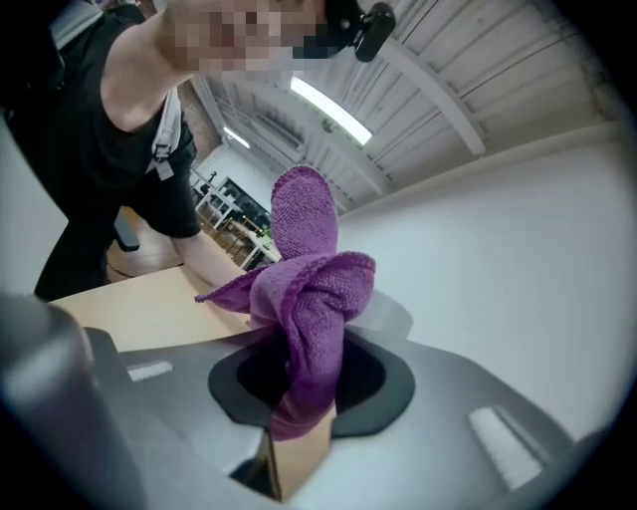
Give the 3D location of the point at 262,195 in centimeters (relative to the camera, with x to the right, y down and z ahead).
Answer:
(-172.5, -174.4, 446.9)

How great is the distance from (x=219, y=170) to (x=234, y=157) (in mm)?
660

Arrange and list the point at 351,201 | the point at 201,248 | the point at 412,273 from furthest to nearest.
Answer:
the point at 351,201
the point at 412,273
the point at 201,248

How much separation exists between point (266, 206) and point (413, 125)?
13.842 ft

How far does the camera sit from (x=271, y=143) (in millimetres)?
3460

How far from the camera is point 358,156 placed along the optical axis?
2229mm

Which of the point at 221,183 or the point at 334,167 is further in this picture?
the point at 221,183

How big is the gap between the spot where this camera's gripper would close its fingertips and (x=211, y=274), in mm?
338

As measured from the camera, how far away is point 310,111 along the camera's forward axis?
2050mm

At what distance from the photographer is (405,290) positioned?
1.04 meters

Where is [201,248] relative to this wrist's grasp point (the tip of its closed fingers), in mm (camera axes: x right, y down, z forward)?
(-285, -59, 223)

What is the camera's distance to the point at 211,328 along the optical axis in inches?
9.12

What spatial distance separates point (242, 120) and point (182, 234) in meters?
4.73

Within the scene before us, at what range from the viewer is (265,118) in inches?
109.56

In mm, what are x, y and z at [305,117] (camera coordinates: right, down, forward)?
(-203, -2304, 2095)

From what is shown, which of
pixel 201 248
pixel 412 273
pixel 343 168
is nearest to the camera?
pixel 201 248

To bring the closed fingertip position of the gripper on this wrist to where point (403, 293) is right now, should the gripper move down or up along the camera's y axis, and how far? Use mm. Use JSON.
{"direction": "down", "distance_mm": 271}

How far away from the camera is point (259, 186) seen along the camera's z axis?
14.530 feet

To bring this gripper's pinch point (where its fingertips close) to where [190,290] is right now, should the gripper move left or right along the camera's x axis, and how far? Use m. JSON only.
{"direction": "left", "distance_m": 0.278}

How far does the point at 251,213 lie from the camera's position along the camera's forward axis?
14.433 ft

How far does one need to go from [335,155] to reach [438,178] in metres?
2.07

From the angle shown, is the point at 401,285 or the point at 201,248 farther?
the point at 401,285

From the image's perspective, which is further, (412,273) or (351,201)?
(351,201)

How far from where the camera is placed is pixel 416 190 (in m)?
1.66

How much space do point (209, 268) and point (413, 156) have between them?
243.7cm

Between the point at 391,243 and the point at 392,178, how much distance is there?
1415 millimetres

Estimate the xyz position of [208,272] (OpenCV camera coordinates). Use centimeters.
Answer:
(-27.0, 5.4, 32.8)
